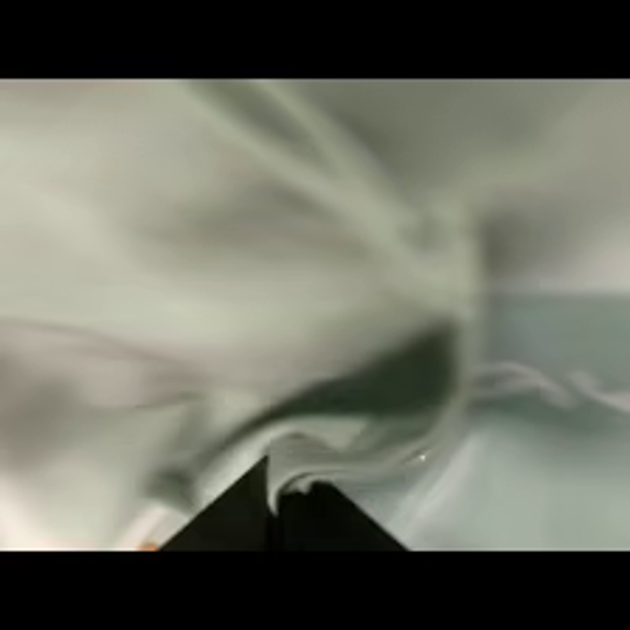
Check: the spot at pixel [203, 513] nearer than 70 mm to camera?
no
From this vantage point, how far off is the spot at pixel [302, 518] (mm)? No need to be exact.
149 mm
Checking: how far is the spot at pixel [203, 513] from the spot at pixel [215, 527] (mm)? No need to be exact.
8 mm
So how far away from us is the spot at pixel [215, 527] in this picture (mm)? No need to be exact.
141 mm
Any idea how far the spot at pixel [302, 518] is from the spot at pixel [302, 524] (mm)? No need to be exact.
3 mm
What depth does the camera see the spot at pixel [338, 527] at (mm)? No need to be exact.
141 mm
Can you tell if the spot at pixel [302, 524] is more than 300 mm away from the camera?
no
